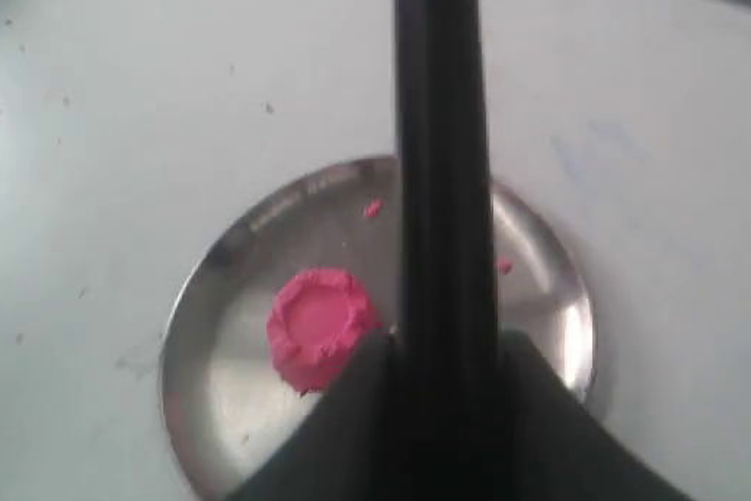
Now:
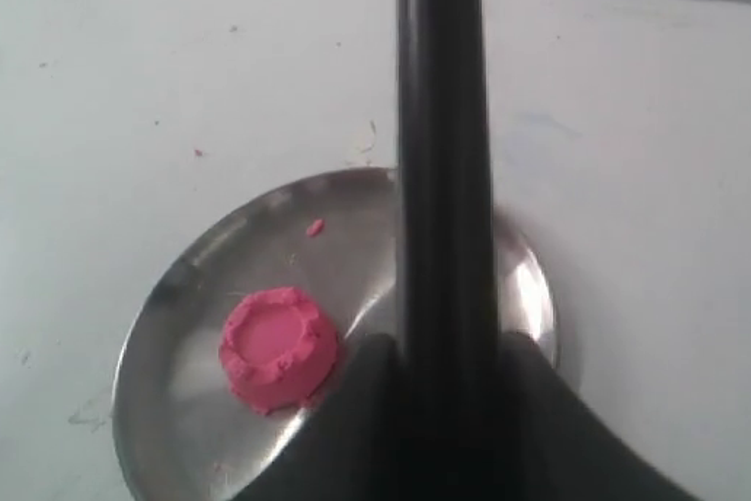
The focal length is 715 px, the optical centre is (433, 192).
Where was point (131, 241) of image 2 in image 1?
[193, 192]
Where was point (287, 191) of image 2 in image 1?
[354, 166]
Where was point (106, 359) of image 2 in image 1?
[158, 308]
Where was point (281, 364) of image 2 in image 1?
[325, 349]
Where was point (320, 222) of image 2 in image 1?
[377, 205]
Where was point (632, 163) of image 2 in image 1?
[701, 199]
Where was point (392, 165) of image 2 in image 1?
hidden
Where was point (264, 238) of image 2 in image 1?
[321, 214]
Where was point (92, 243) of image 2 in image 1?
[155, 189]
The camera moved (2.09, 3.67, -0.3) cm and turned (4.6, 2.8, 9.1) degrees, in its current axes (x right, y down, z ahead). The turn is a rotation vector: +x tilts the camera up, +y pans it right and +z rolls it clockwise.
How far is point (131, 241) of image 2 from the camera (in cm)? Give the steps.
Same point in image 1: (193, 192)
Lens distortion: small
With the camera's turn undone = (193, 192) rotated by (-4.6, -2.8, -9.1) degrees = (160, 292)
Shift in y = 292 − 241 = 51 px
Pixels from centre = 292 − 192 = 100 px
Depth = (focal length × move down − pixels from centre × move ahead) / shift = (715 × 3.67 − 100 × (-0.3)) / 51 = (2624.05 − (-30)) / 51 = 2654.05 / 51 = 52.0 cm
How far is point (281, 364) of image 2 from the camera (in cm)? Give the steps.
Same point in image 1: (325, 349)
Lens distortion: small
With the camera's turn undone = (325, 349) rotated by (-4.6, -2.8, -9.1) degrees = (318, 430)
Shift in y = 430 − 364 = 66 px
Pixels from centre = 430 − 192 = 238 px
Depth = (focal length × move down − pixels from centre × move ahead) / shift = (715 × 3.67 − 238 × (-0.3)) / 66 = (2624.05 − (-71.4)) / 66 = 2695.45 / 66 = 40.8 cm
